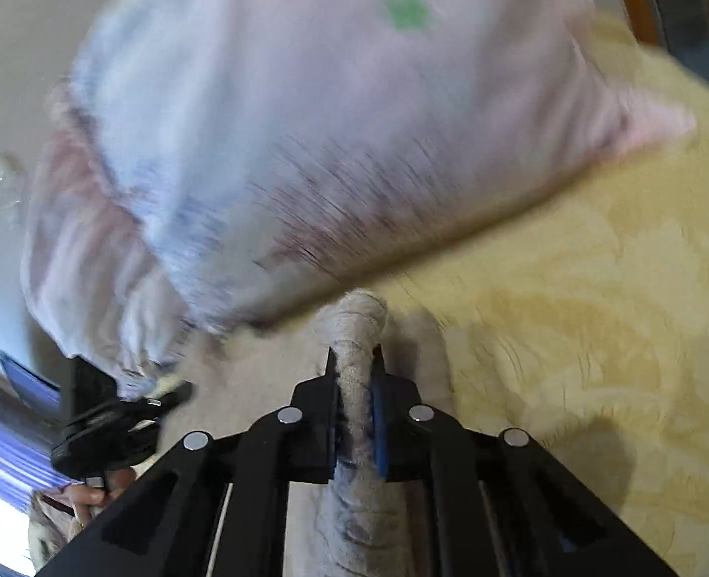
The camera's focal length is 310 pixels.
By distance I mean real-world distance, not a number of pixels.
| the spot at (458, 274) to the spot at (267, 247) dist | 12.2 centimetres |
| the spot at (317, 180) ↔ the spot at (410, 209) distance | 5.3 centimetres |
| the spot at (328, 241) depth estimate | 18.3 centimetres |
